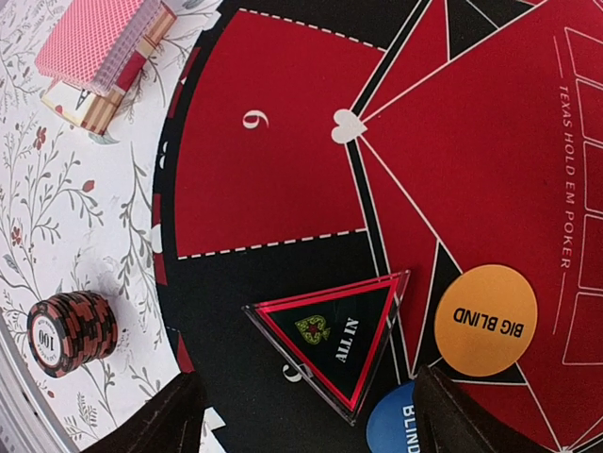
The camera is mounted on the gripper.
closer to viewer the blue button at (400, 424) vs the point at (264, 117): blue button at (400, 424)
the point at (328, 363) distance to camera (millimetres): 129
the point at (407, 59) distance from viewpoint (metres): 0.134
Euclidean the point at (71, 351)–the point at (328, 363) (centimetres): 12.2
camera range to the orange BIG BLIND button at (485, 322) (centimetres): 11.7
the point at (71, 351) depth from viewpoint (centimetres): 11.8
